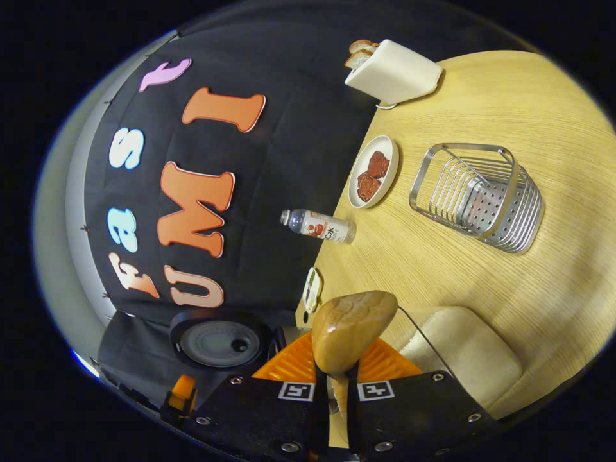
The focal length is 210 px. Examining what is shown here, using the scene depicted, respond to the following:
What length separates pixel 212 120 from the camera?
538 mm

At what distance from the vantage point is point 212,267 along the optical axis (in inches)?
30.65

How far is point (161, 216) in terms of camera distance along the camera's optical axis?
651 mm

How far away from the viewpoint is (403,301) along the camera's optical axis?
0.280 metres

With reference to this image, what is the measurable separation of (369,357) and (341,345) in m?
0.032

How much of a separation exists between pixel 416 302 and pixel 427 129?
35.0 cm

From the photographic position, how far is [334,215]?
0.737 meters

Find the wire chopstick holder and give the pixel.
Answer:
(477, 196)

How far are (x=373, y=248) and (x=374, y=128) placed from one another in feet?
1.446

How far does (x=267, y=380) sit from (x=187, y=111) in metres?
0.811

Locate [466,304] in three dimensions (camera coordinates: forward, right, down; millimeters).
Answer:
(166, 175, 95)

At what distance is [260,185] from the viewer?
0.667 m

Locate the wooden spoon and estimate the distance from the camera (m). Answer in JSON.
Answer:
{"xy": [351, 330], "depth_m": 0.074}

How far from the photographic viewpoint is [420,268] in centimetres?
26.3

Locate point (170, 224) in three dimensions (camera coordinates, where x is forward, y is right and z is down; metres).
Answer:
(0.669, -0.541, -0.033)

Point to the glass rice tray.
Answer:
[467, 353]

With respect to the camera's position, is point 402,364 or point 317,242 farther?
point 317,242

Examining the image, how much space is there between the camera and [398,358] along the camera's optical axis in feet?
0.273

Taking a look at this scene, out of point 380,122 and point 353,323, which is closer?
point 353,323

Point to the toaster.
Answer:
(393, 72)
